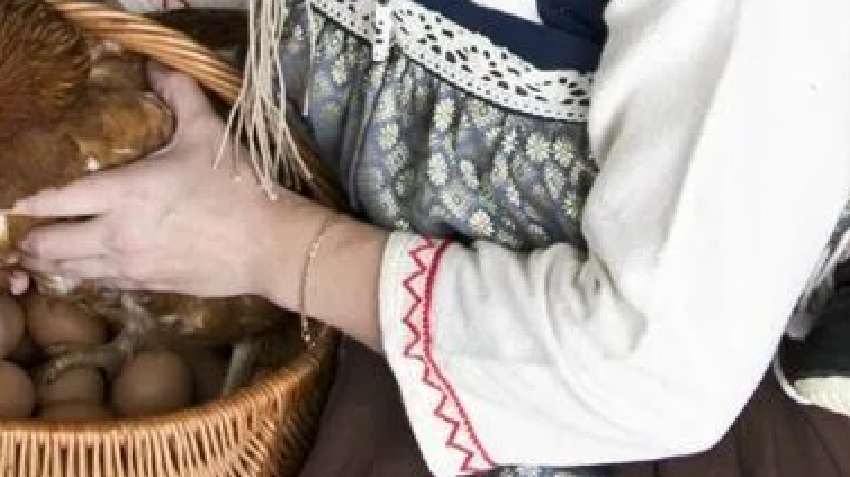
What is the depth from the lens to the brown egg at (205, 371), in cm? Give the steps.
Edge pixels: (205, 347), (205, 402)
Real size across the view ≈ 4.4 cm
Size in pixels = 402 - 347 = 55 px
Focal length ≈ 2470 px
Depth = focal length * real size / size in pixels = 2470 * 4.4 / 55 = 197.6 cm
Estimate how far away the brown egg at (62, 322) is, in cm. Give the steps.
Edge pixels: (27, 326), (106, 326)
Real size across the view ≈ 6.3 cm
Size in pixels = 106 - 27 = 79 px
Depth = focal length * real size / size in pixels = 2470 * 6.3 / 79 = 197.0 cm
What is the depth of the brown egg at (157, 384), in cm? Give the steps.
Edge pixels: (111, 384), (194, 384)
Real size across the view ≈ 6.4 cm
Size in pixels = 194 - 111 = 83 px
Depth = focal length * real size / size in pixels = 2470 * 6.4 / 83 = 190.5 cm
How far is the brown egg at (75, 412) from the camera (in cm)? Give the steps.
Edge pixels: (38, 414), (112, 413)
Real size across the view ≈ 5.7 cm
Size in pixels = sqrt((112 - 38)^2 + (414 - 413)^2) = 74 px
Depth = focal length * real size / size in pixels = 2470 * 5.7 / 74 = 190.3 cm
